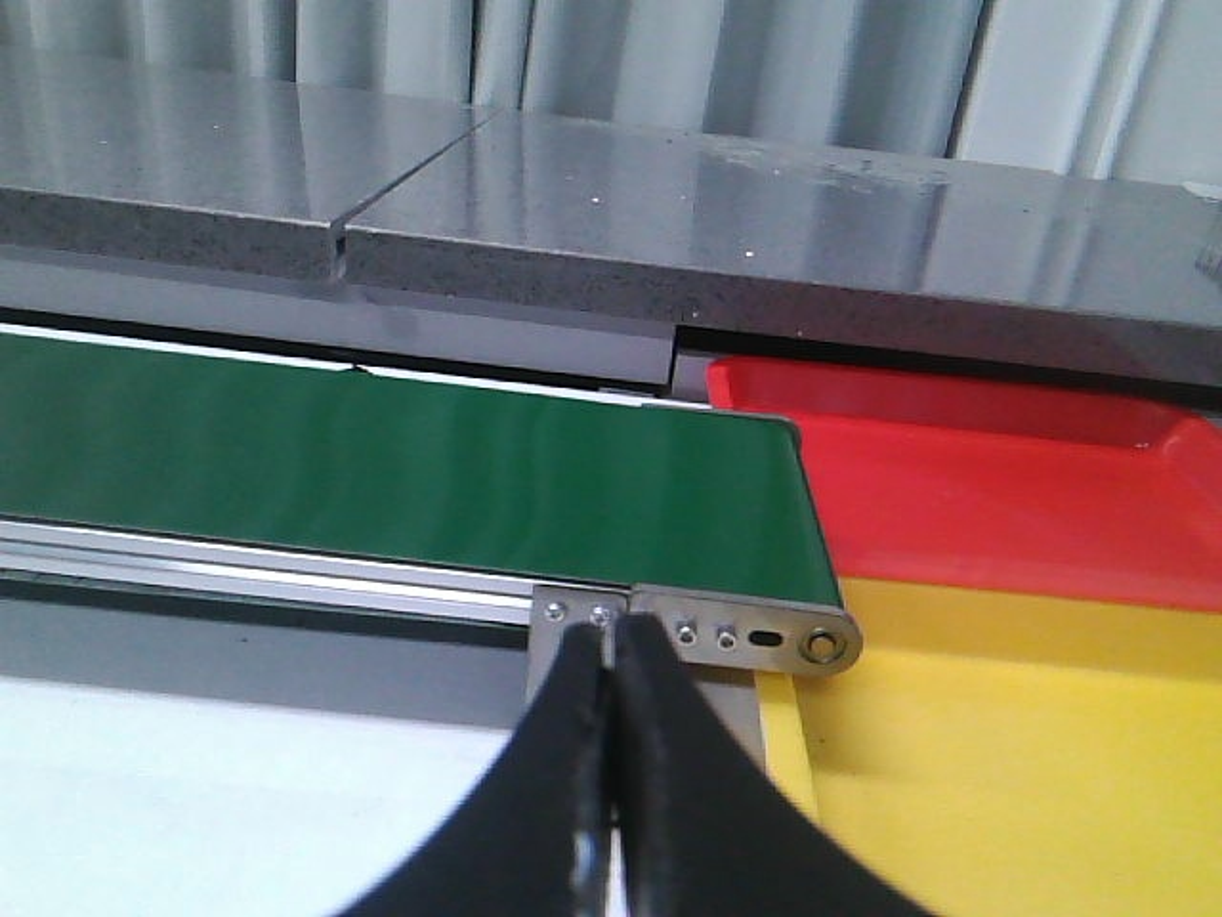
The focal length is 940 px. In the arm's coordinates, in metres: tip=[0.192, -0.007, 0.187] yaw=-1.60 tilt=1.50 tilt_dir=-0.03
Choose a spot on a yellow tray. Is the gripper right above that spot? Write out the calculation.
Yellow tray: at (1014, 763)
Spot straight below the gripper: below the image
Offset right in the image ~ 0.163 m
Offset up in the image ~ 0.183 m
Image right, in the arm's axes = (cos(yaw), sin(yaw)) = (cos(-1.60), sin(-1.60)) = (-0.029, -1.000)
Image up, in the arm's axes = (-sin(yaw), cos(yaw)) = (1.000, -0.029)
Move = offset right * image right + offset up * image up = 0.163 * (-0.029, -1.000) + 0.183 * (1.000, -0.029) = (0.178, -0.168) m
Target = tip + move = (0.192, -0.007) + (0.178, -0.168) = (0.370, -0.175) m
Distance to move = sqrt(0.178**2 + (-0.168)**2) = 0.245 m
Lined up (within 0.02 m)? 0.245 >= 0.02, so no
